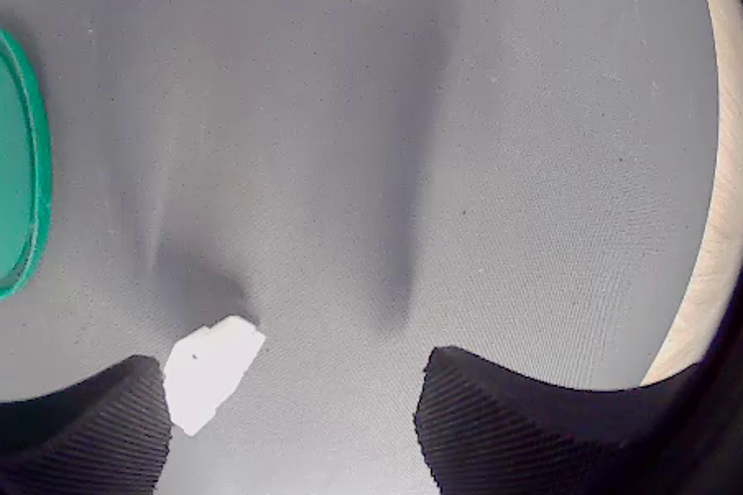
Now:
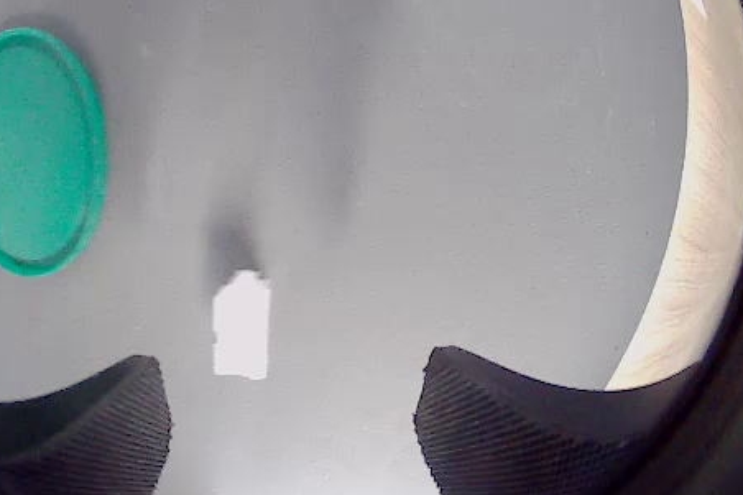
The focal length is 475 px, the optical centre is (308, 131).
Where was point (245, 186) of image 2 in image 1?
[214, 197]
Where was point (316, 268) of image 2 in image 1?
[307, 298]
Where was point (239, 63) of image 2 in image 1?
[202, 40]
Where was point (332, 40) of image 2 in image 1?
[320, 6]
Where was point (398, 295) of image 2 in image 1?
[412, 326]
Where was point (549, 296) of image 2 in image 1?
[586, 313]
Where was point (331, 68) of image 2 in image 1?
[319, 41]
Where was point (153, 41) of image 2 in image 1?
[102, 21]
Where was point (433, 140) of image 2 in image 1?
[453, 131]
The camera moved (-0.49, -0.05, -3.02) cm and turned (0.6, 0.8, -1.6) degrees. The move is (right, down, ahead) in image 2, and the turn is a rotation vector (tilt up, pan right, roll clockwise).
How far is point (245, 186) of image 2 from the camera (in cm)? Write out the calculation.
In image 1: (214, 197)
Lens distortion: small
Without the rotation = (214, 197) rotated by (-0.6, -0.8, 1.6) degrees = (205, 200)
Shift in x = 205 - 245 = -40 px
Pixels from centre = 205 - 308 = -103 px
Depth = (focal length · move right - pixels from centre · move ahead) / shift = (475 · (-0.49) - (-103) · (-3.02)) / (-40) = (-232.75 - 311.06) / (-40) = -543.81 / (-40) = 13.6 cm
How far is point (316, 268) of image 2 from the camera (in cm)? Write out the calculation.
In image 1: (307, 298)
Lens distortion: too large to triangulate
Depth by eye ≈ 12.9 cm
